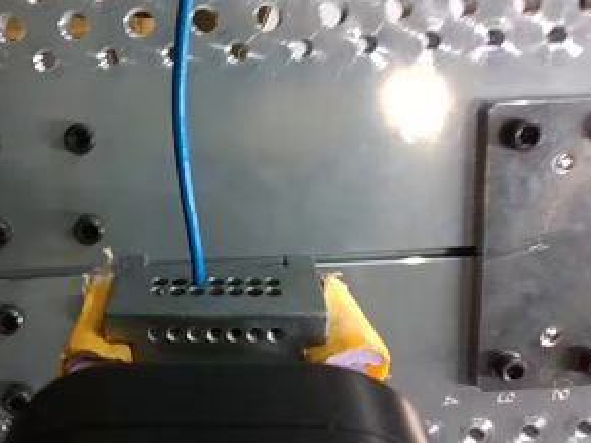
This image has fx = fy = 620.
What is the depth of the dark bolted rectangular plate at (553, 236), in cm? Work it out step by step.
Actual size ≈ 9.9 cm
Edges: (550, 386), (558, 99)
Size in pixels = √((558 − 550)² + (386 − 99)²) = 287 px
Depth = focal length × actual size / size in pixels = 620 × 9.9 / 287 = 21.4 cm
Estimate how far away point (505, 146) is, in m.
0.20
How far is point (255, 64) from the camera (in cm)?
19.5
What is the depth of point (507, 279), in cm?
20.8
